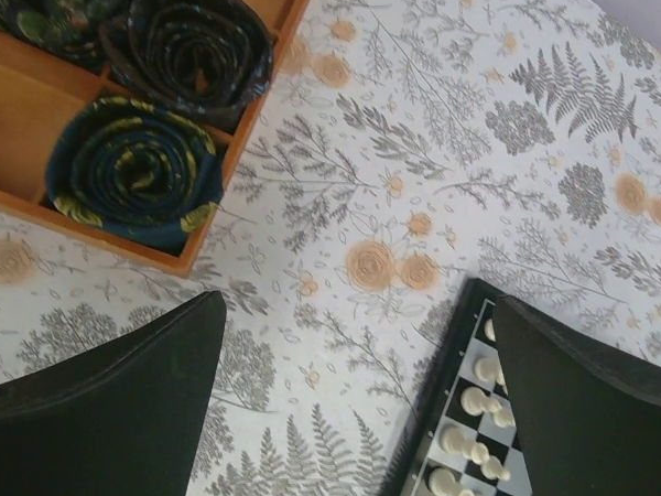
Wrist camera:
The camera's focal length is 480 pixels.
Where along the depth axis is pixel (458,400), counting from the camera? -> 34.8 cm
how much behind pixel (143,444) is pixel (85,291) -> 21.7 cm
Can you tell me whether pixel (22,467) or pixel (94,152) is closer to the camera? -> Pixel (22,467)
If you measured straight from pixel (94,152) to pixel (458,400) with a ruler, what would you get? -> 29.4 cm
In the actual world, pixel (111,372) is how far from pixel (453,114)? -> 37.7 cm
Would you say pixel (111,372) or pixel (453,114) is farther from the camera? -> Pixel (453,114)
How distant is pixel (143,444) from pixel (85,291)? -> 24.8 cm
